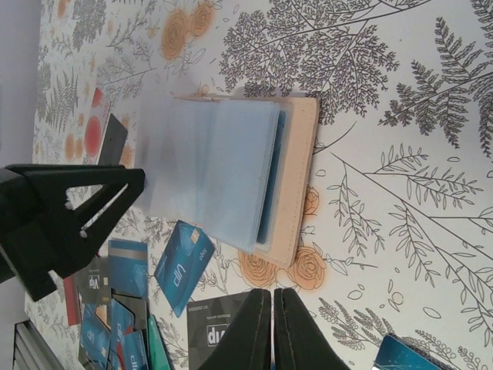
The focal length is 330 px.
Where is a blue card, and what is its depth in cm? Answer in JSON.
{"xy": [126, 252], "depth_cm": 35.6}
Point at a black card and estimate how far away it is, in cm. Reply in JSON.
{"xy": [210, 312], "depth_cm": 25.9}
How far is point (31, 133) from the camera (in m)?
0.64
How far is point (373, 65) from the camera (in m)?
0.17
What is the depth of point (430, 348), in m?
0.15
